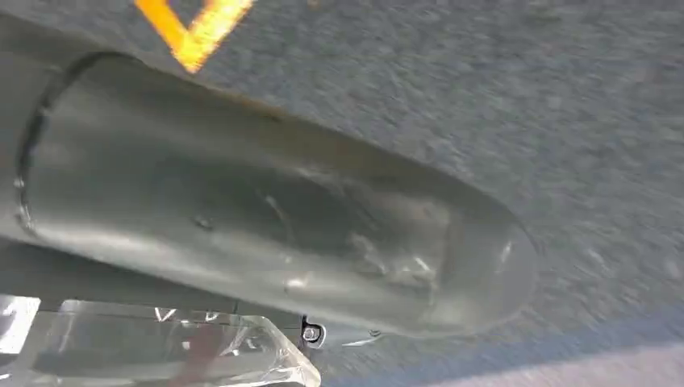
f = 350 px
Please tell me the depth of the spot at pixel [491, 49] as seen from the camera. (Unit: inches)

The camera is 25.3 in from the spot at pixel [491, 49].

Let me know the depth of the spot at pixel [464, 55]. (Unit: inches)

25.9 in from the camera.

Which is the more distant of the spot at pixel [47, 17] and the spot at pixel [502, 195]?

It's the spot at pixel [47, 17].

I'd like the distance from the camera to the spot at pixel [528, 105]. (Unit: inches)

It's about 26.1 in away.

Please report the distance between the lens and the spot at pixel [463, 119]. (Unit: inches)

27.8 in from the camera.

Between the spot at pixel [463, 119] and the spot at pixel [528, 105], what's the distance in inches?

Estimated: 4.7 in.

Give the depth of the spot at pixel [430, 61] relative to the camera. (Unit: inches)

Roughly 26.8 in.

